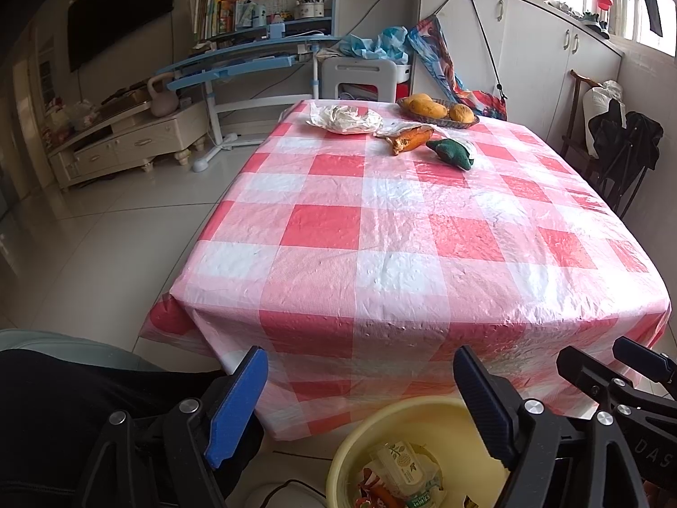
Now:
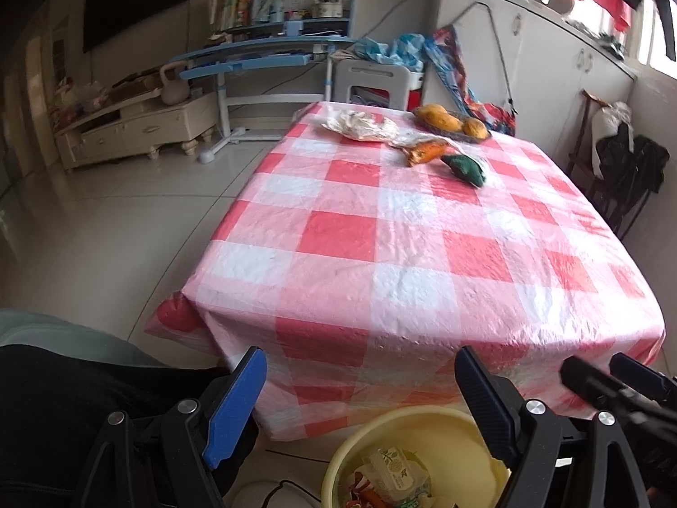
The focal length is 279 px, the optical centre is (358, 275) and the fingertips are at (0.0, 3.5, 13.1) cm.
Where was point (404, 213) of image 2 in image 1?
[389, 200]
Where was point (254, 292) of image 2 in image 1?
[238, 287]
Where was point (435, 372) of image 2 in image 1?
[429, 359]
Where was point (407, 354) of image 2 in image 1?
[394, 341]
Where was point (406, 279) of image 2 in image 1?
[391, 265]
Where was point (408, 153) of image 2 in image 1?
[392, 142]
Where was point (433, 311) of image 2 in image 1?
[420, 295]
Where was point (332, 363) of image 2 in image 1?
[323, 355]
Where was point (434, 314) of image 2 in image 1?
[421, 298]
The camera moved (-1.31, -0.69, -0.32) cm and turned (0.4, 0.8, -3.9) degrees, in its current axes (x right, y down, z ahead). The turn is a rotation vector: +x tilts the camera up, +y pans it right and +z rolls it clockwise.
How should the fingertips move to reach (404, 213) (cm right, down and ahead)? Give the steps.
In image 1: (389, 200)
Lens distortion: small
Without the rotation = (389, 200) rotated by (-0.4, -0.8, 3.9) degrees = (390, 204)
Shift in x = 390 − 404 = -14 px
Pixels from centre = 390 − 358 = 32 px
Depth = (focal length × move right − pixels from centre × move ahead) ÷ shift = (279 × (-1.31) − 32 × (-0.32)) ÷ (-14) = (-365.49 − (-10.24)) ÷ (-14) = -355.25 ÷ (-14) = 25.4 cm
Right of the camera ≈ 4.3 cm
Down from the camera ≈ -5.9 cm
Offset = (right, down, depth) − fingertips = (4.3, -5.9, 25.4) − (0.0, 3.5, 13.1) = (4.3, -9.4, 12.3) cm
Would the fingertips close on that exact spot? no
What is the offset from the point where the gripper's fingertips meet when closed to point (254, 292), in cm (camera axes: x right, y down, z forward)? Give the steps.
In image 1: (238, 287)
Lens distortion: too large to triangulate
Estimated depth ≈ 16.6 cm
Right of the camera ≈ -6.5 cm
Down from the camera ≈ 1.0 cm
Offset = (right, down, depth) − fingertips = (-6.5, 1.0, 16.6) − (0.0, 3.5, 13.1) = (-6.5, -2.5, 3.5) cm
Would the fingertips close on that exact spot? no
